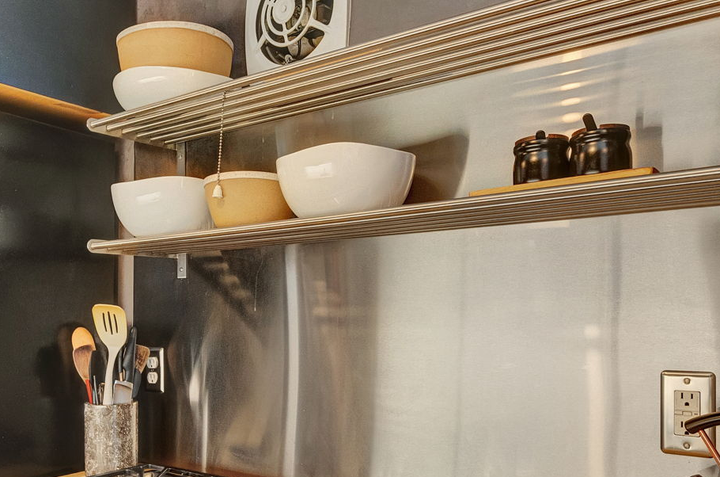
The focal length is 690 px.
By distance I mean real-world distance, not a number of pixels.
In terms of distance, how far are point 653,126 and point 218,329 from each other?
3.26ft

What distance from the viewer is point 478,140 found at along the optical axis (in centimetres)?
131

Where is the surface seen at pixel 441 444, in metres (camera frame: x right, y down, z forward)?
(0.15, 0.39, 1.28)

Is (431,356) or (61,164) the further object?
(61,164)

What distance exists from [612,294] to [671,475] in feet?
0.96

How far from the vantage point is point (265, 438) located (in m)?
1.51

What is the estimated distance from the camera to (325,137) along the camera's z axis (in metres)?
1.50

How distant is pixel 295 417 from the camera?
147 cm

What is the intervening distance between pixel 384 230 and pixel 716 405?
601 millimetres

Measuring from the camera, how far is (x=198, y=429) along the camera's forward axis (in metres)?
1.63

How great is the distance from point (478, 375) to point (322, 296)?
0.38 m

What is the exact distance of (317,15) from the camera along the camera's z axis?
155cm

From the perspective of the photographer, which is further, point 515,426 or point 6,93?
point 6,93

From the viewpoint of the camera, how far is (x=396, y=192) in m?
1.19

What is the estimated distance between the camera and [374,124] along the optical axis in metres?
1.43

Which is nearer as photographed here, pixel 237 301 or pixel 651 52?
pixel 651 52

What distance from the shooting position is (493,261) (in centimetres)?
126

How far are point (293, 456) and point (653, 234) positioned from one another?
2.74 feet

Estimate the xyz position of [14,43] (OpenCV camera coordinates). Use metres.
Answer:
(-0.81, -0.45, 1.58)

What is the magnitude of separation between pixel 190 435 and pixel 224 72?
0.86 meters

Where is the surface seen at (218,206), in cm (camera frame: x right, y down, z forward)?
(-27, -6, 129)
